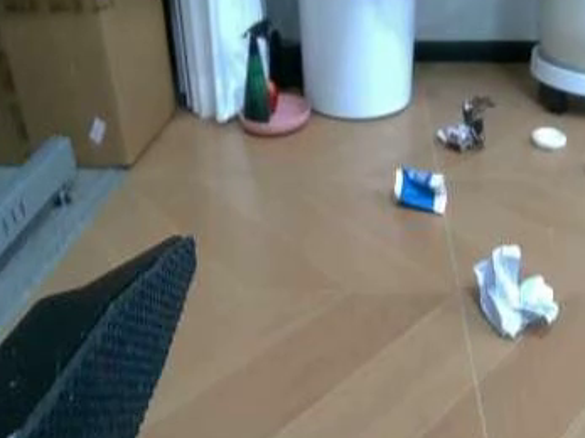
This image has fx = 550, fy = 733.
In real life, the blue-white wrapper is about 11.6 cm long.
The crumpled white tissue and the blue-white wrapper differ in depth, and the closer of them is the crumpled white tissue.
